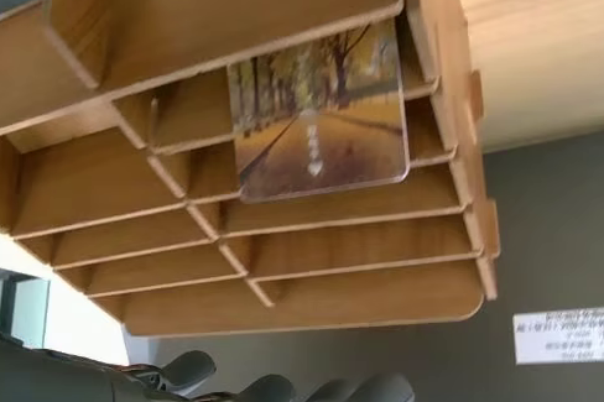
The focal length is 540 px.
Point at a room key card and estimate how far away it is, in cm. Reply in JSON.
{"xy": [321, 115], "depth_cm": 17.7}
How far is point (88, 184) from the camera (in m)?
0.243
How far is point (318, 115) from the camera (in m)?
0.178
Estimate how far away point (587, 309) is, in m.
0.302
